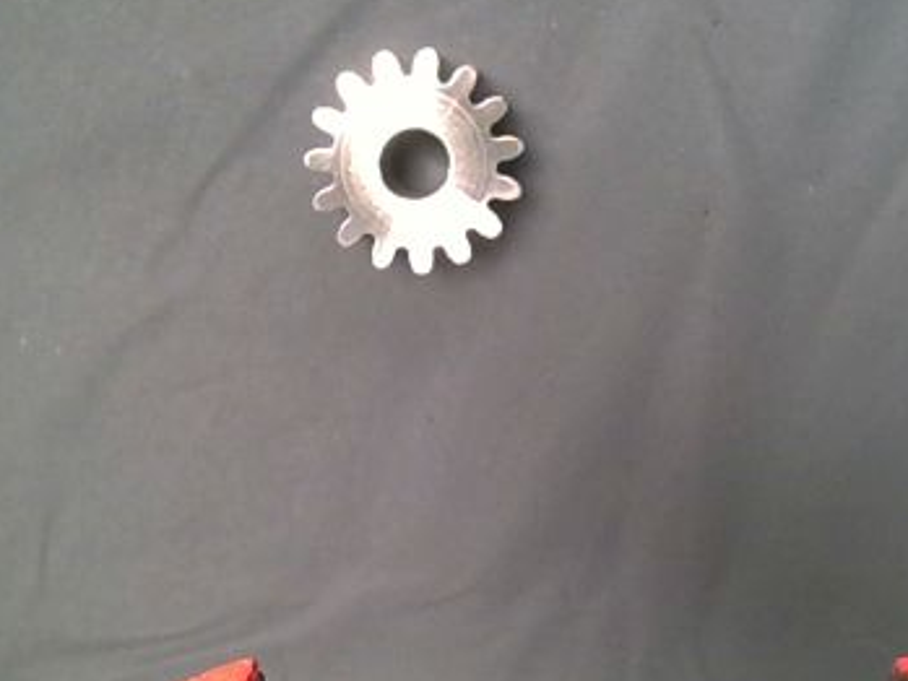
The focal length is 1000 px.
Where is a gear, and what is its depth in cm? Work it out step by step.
Pixel: (404, 102)
Edges: (333, 107), (498, 217)
Size in the image = sqrt((498 - 333)**2 + (217 - 107)**2) = 198 px
True size ~ 4.8 cm
Distance from the camera = focal length * true size / size in the image = 1000 * 4.8 / 198 = 24.2 cm
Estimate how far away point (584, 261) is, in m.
0.26
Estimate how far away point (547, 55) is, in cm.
24.3
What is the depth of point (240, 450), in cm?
27.9
